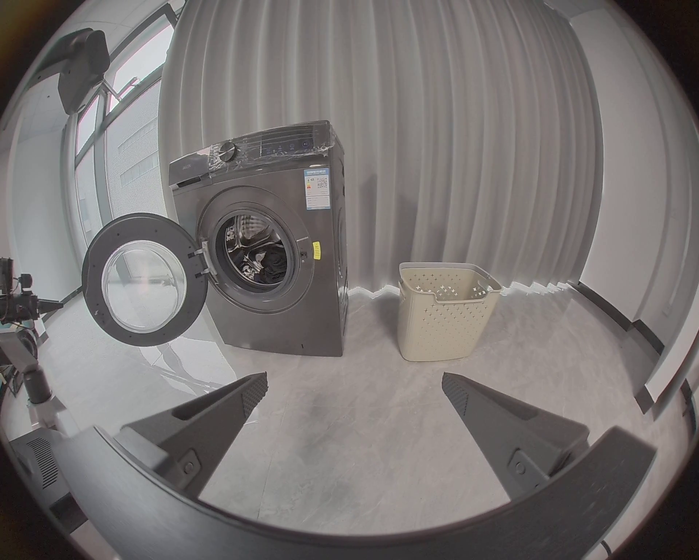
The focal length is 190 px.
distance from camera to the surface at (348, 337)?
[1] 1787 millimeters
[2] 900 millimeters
2
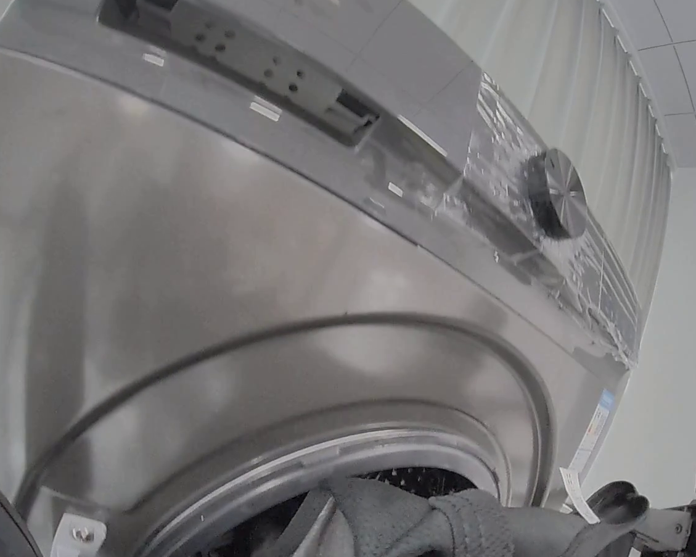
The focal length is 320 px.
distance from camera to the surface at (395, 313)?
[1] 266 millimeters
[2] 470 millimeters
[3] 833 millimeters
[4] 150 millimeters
4
